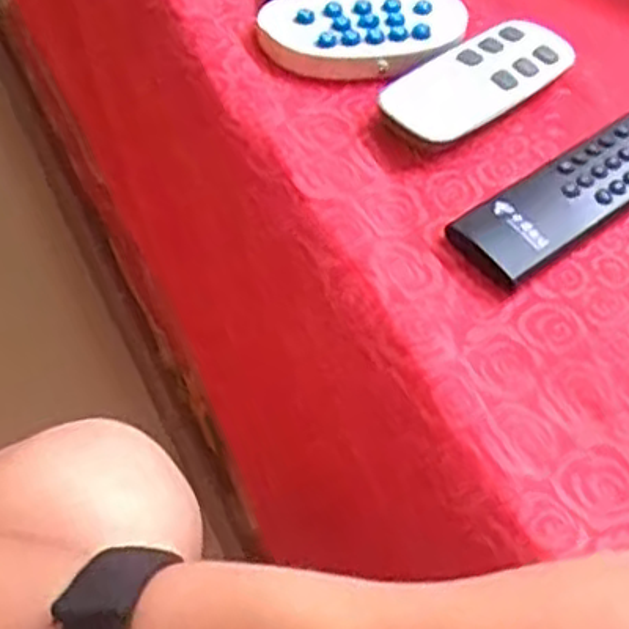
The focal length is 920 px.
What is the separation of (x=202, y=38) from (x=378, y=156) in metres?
0.13

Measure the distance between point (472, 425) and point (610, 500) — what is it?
56 millimetres

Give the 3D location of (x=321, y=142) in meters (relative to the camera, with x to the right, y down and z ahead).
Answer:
(0.004, -0.085, 0.451)

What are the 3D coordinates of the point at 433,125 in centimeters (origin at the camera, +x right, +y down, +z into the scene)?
(5.9, -9.5, 45.5)

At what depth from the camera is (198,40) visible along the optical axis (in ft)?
1.62

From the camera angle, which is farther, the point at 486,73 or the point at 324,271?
the point at 486,73

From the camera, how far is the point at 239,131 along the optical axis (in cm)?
47.2

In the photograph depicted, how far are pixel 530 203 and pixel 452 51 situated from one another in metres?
0.11

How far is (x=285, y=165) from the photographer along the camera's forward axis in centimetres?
42.9

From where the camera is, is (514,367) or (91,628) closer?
(91,628)

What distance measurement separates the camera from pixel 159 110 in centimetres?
55.9

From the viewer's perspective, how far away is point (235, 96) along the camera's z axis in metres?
0.46

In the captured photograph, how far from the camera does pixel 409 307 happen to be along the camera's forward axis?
15.35 inches

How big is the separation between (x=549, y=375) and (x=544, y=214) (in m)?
0.08

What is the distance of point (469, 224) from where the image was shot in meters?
0.42

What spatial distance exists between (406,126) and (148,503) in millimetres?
220

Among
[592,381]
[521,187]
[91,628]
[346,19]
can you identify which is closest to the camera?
[91,628]

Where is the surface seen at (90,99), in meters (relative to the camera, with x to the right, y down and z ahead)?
(-0.173, -0.166, 0.700)

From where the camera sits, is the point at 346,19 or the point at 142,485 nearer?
the point at 142,485

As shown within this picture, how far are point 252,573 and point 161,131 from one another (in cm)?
37.0

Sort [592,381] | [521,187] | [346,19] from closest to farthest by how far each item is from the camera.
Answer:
[592,381] → [521,187] → [346,19]

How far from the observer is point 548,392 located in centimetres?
37.8

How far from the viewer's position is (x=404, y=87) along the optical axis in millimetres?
467
